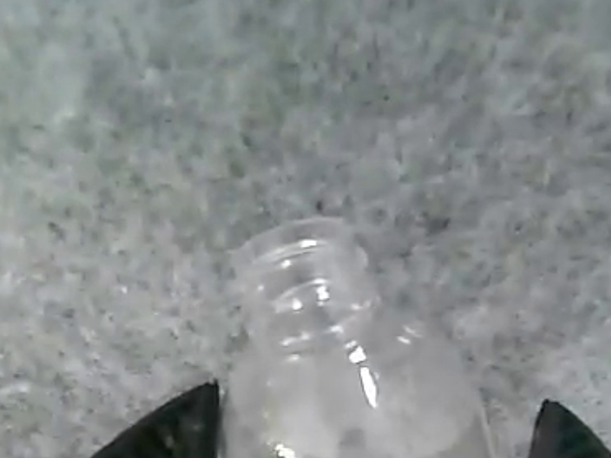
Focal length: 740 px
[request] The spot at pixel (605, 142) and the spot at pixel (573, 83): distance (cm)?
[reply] 1.1 centimeters.
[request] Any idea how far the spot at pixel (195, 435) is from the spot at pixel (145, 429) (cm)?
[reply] 0.8 centimeters.
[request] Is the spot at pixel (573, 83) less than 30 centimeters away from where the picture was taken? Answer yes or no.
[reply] Yes.
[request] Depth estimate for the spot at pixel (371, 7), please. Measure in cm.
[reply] 11.6 centimeters.
